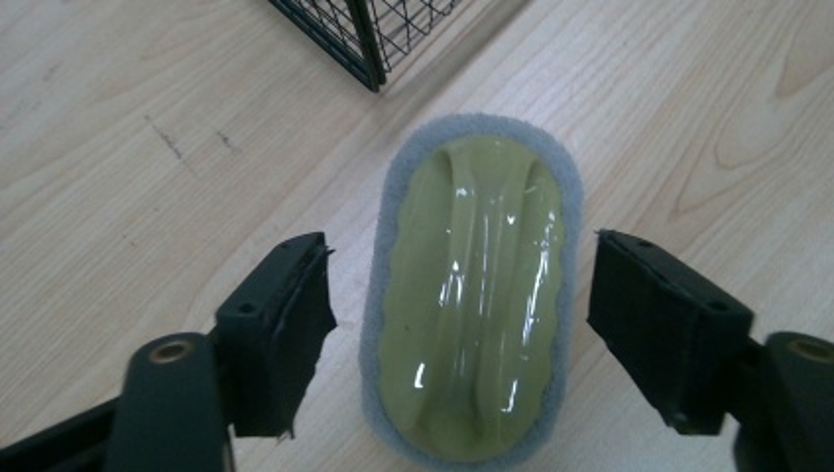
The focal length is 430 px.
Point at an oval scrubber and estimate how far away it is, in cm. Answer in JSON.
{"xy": [467, 313], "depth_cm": 14.0}
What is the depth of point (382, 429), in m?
0.171
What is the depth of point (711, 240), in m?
0.177
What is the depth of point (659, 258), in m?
0.085
